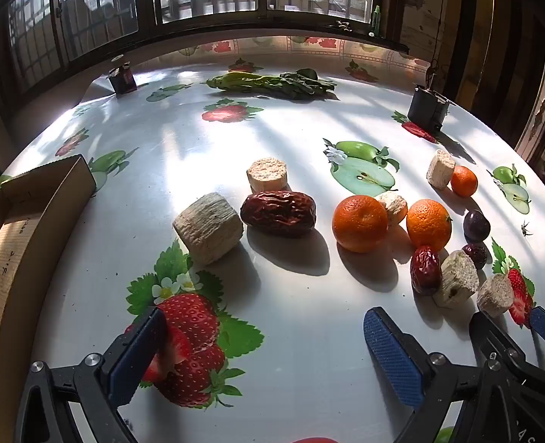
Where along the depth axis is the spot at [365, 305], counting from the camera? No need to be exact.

11 centimeters

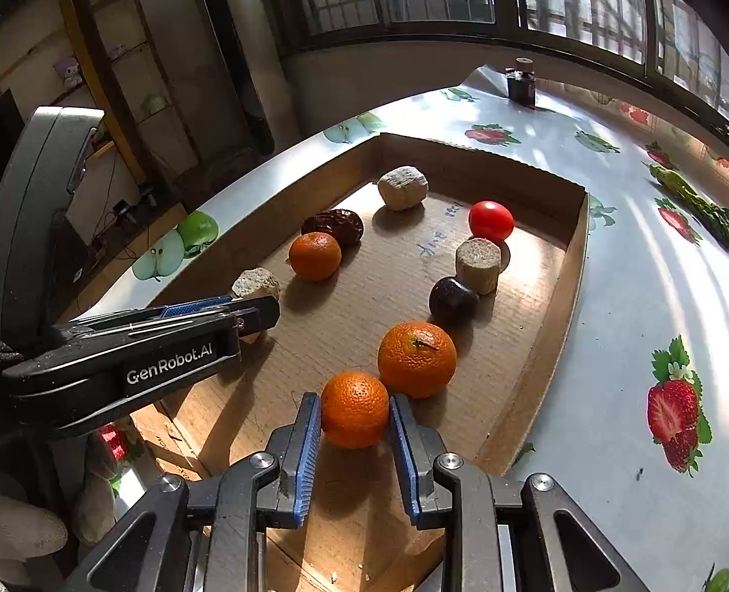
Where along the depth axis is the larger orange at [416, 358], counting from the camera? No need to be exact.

12 centimeters

